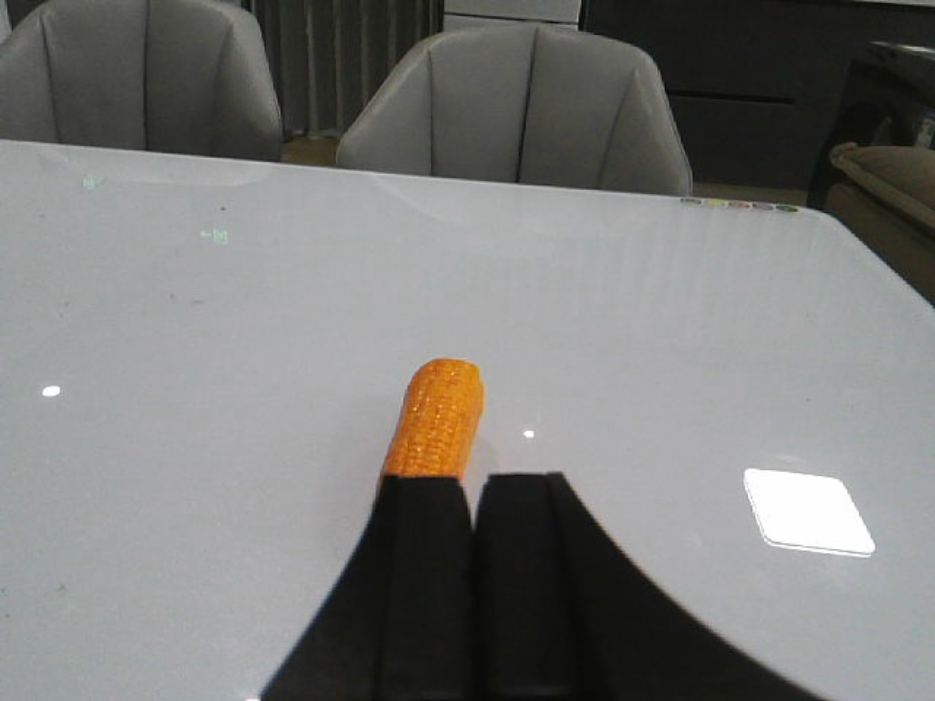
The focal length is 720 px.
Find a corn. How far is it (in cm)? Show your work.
Location: (443, 405)
Opposite edges: (401, 411), (474, 432)
Size in the image = sqrt((474 - 401)**2 + (432 - 411)**2) = 76 px
Physical size ~ 4.0 cm
Distance = focal length * physical size / size in the image = 720 * 4.0 / 76 = 37.9 cm
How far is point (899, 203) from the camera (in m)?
1.316
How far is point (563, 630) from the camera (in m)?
0.084
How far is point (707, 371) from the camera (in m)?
0.510
